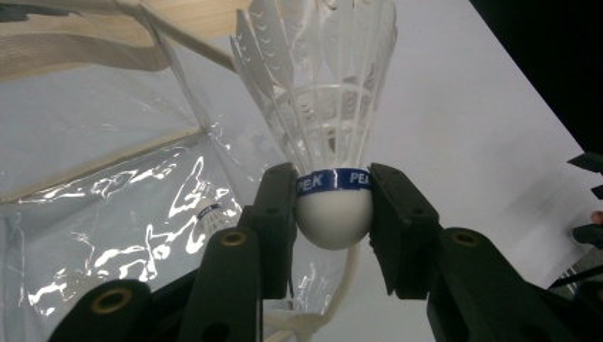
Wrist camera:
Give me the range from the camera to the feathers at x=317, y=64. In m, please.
The distance from the camera to the feathers at x=317, y=64 is 0.079 m.
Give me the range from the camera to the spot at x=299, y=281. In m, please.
The distance from the camera to the spot at x=299, y=281 is 0.336 m.
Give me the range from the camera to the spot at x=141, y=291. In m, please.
The distance from the camera to the spot at x=141, y=291 is 0.058 m.
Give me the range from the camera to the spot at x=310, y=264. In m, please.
The distance from the camera to the spot at x=310, y=264 is 0.346 m.
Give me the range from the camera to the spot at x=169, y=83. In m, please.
The distance from the camera to the spot at x=169, y=83 is 0.370 m.
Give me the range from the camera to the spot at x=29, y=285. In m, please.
The distance from the camera to the spot at x=29, y=285 is 0.277 m.
